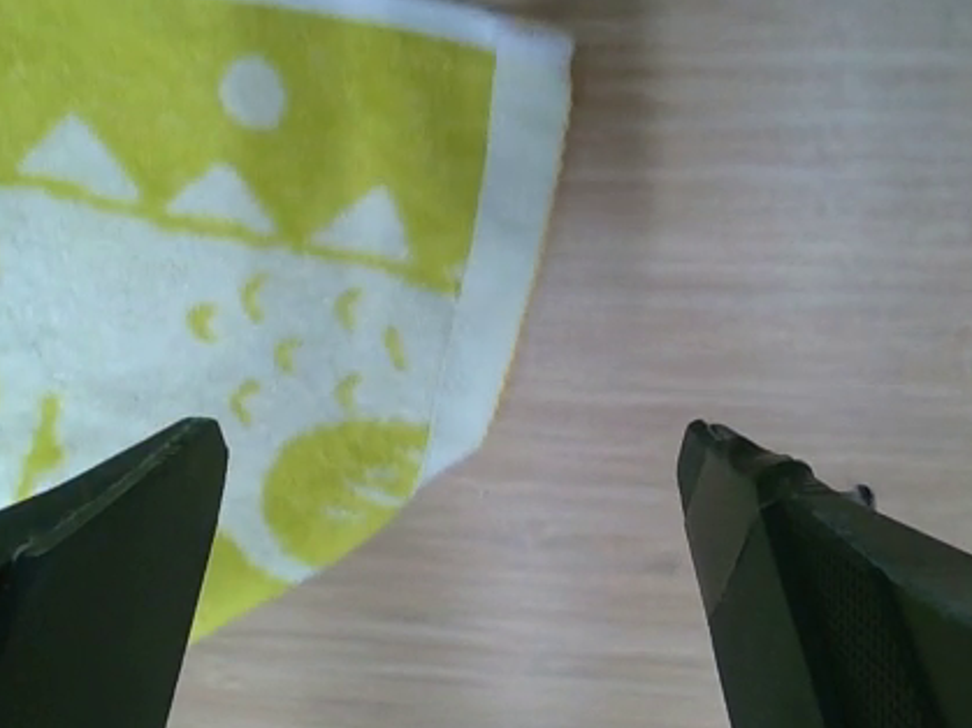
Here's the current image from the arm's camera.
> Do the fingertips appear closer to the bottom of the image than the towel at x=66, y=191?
yep
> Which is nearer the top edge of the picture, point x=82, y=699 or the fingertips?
the fingertips
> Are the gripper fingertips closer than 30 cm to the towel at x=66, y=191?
yep
